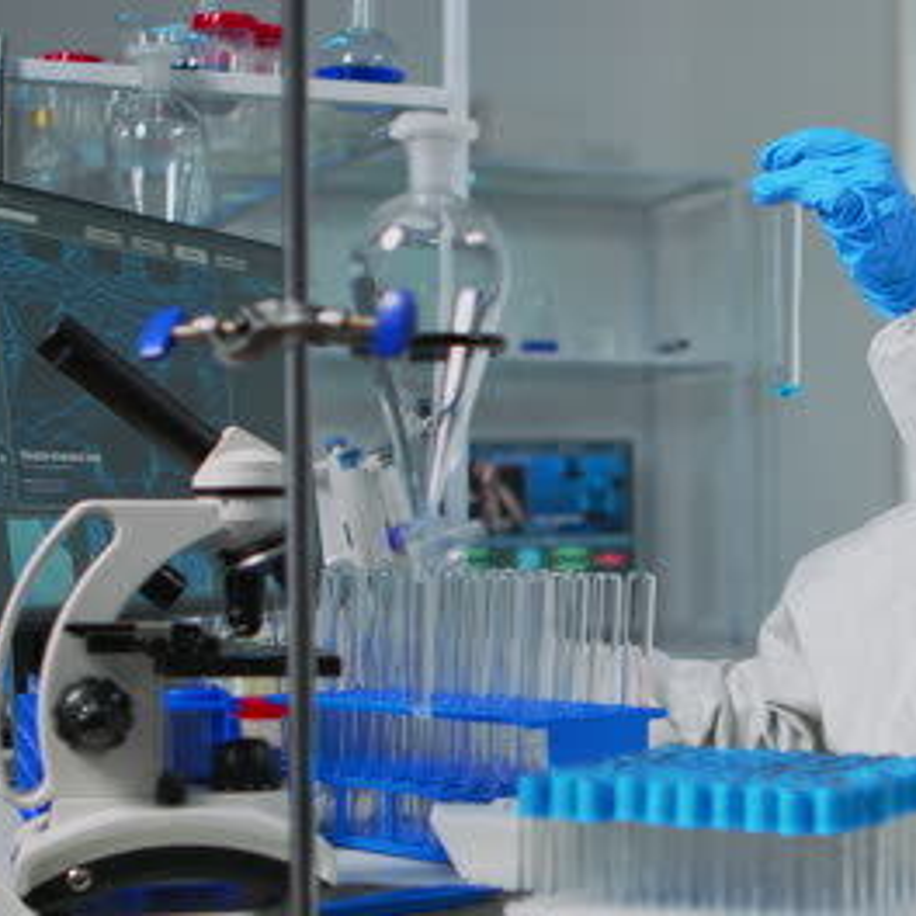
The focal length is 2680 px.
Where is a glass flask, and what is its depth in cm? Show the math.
Location: (445, 303)
Edges: (435, 116), (435, 518)
Apparent span = 518 - 116 = 402 px
Physical span ≈ 23.7 cm
Distance = focal length * physical span / apparent span = 2680 * 23.7 / 402 = 158.0 cm
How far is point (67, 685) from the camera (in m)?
1.574
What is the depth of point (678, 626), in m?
4.717
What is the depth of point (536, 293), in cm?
451.8
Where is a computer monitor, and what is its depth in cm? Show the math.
Location: (553, 504)
Edges: (470, 490), (633, 518)
Apparent span = sqrt((633 - 470)^2 + (518 - 490)^2) = 165 px
Physical span ≈ 27.4 cm
Distance = focal length * physical span / apparent span = 2680 * 27.4 / 165 = 445.0 cm
